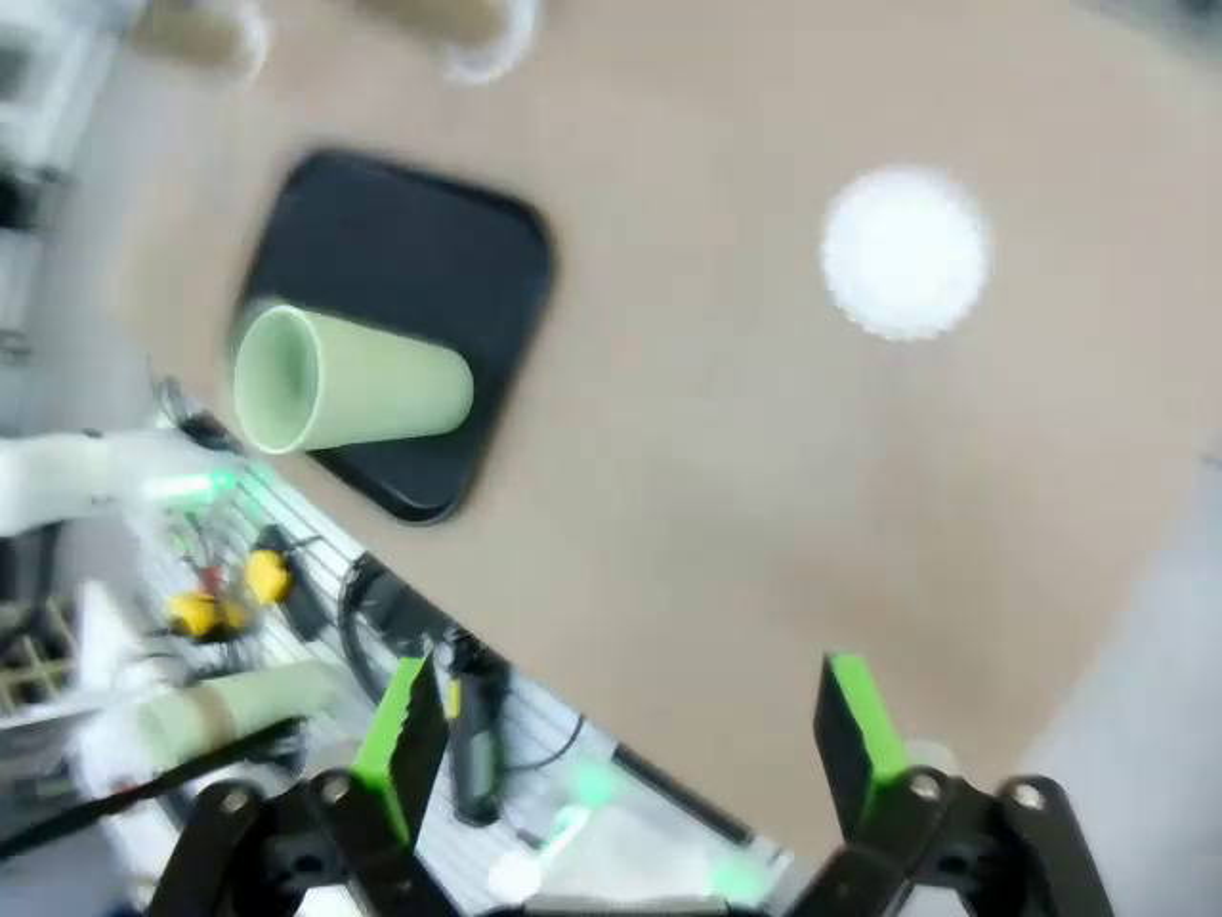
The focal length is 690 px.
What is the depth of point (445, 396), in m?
0.474
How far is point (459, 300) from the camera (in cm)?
50.2
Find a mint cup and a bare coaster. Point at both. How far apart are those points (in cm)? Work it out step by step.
Mint cup: at (354, 379), depth ~ 37.6 cm
Bare coaster: at (907, 253), depth ~ 36.9 cm
Offset in the image plane ~ 33.3 cm
Depth offset = 37.6 - 36.9 = 0.7 cm
Distance = sqrt(offset in the image plane**2 + depth offset**2) = sqrt(33.3**2 + 0.7**2) = 33.3 cm
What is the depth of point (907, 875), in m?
0.073
